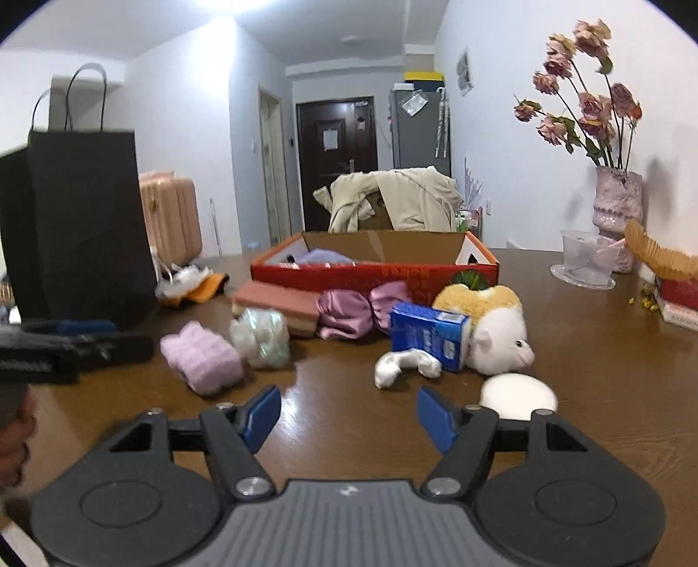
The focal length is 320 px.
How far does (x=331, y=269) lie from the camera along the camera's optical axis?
0.410 metres

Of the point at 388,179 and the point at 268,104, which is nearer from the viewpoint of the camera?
the point at 388,179

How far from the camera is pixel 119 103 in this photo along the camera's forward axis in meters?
2.288

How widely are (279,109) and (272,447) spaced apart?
4593 millimetres

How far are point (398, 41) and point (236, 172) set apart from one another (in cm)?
268.7

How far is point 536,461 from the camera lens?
0.192 ft

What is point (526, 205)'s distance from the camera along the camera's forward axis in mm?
1266

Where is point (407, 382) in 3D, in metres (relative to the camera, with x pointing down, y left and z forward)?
(0.062, -0.052, 0.293)

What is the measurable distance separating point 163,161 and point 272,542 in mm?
3529

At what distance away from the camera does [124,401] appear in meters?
0.275

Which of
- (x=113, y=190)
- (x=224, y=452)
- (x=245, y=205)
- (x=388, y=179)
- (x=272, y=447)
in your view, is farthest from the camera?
(x=245, y=205)

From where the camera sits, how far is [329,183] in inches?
184.53

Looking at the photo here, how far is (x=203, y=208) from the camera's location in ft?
9.155

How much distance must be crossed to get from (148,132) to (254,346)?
347.7 cm

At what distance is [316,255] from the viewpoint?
1.869 ft

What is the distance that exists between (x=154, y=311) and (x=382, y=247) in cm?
44.4

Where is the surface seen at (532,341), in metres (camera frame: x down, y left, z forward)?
(0.032, -0.215, 0.340)

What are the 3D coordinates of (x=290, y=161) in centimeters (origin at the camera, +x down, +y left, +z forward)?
(-223.7, 88.3, 429.9)

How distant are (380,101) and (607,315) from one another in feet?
15.893

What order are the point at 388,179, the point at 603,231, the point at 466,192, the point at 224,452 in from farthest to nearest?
the point at 466,192, the point at 388,179, the point at 603,231, the point at 224,452

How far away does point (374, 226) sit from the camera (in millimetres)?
1276

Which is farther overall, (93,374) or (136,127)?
(136,127)

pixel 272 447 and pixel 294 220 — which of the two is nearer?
pixel 272 447
